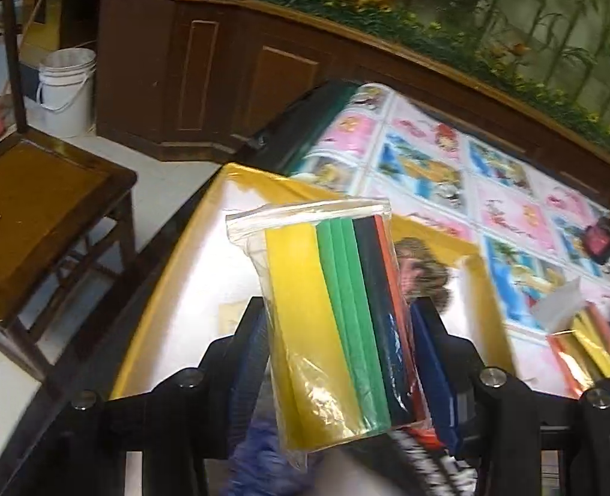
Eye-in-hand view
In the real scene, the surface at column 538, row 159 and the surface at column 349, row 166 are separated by 120.0 centimeters, point to point.
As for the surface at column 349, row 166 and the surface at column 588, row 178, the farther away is the surface at column 588, row 178.
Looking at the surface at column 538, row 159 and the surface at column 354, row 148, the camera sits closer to the surface at column 354, row 148.
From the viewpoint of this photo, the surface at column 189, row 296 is 23.6 centimeters away.
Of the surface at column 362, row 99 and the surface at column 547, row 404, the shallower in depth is the surface at column 547, row 404.
